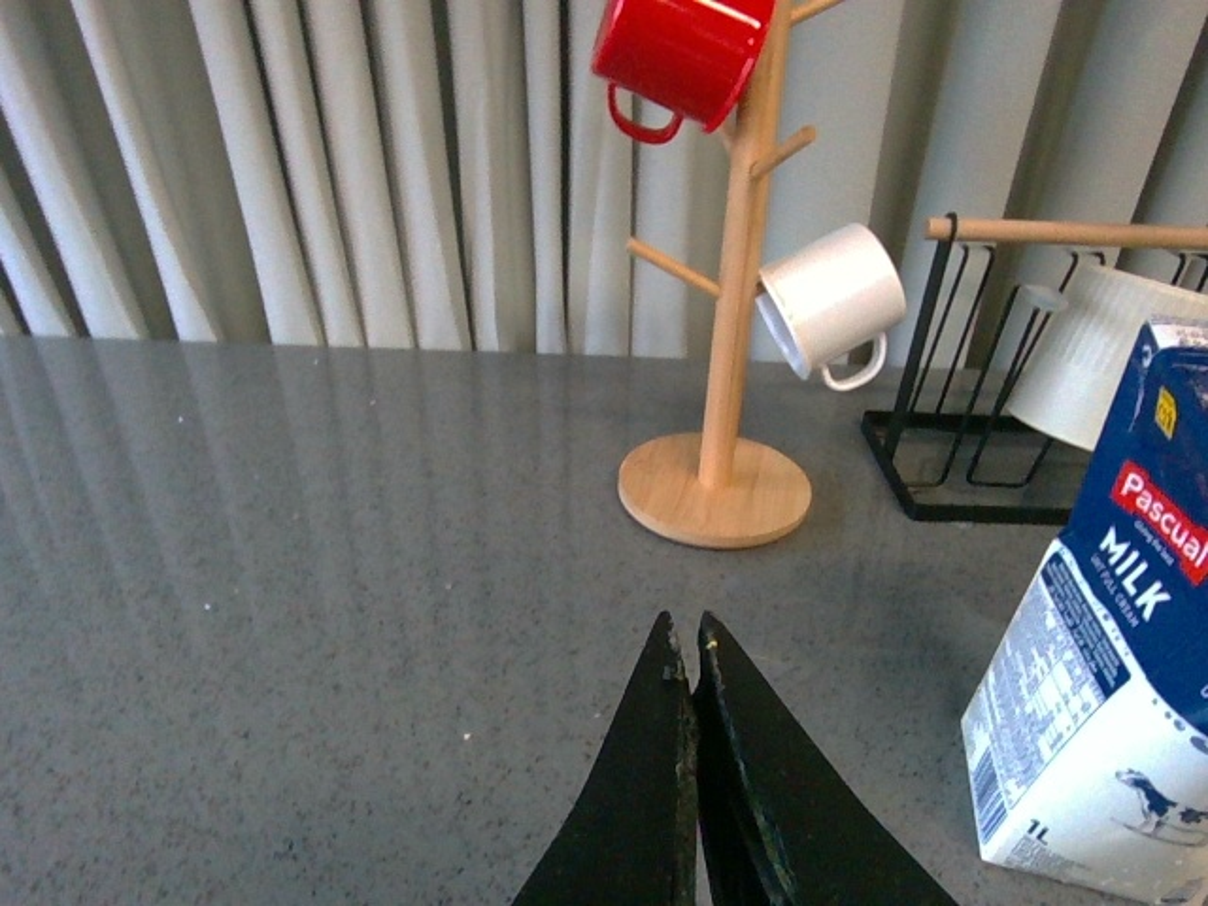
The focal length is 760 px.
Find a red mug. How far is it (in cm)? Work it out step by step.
Pixel: (680, 51)
Edges: (593, 71), (752, 71)
Size in pixels = 752 - 593 = 159 px
Real size ≈ 7.5 cm
Depth = focal length × real size / size in pixels = 760 × 7.5 / 159 = 35.8 cm
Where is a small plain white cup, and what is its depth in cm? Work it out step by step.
Pixel: (831, 302)
Edges: (778, 344), (899, 280)
Size in pixels = √((899 - 778)² + (344 - 280)²) = 137 px
Real size ≈ 8.0 cm
Depth = focal length × real size / size in pixels = 760 × 8.0 / 137 = 44.4 cm
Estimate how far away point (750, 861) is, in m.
0.068
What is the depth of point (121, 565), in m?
0.429
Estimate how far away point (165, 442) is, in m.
0.556
